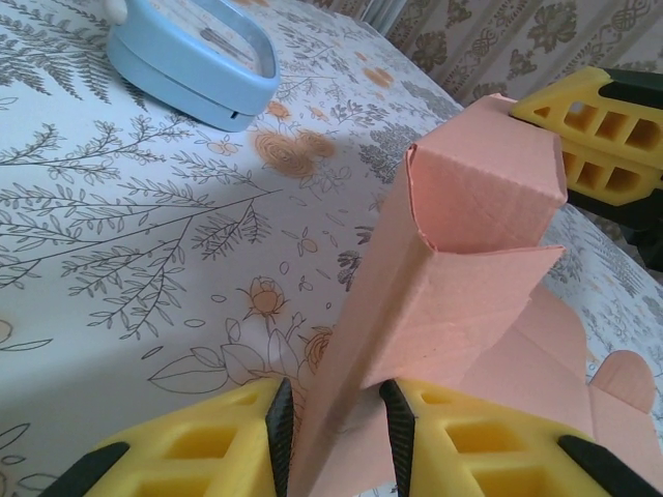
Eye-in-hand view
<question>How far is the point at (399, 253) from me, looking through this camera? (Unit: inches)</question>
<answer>3.2in.</answer>
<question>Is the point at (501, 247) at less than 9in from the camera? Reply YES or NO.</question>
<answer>YES.</answer>
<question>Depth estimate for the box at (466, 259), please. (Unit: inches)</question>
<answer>3.0in.</answer>
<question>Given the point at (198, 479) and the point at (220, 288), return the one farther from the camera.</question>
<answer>The point at (220, 288).</answer>
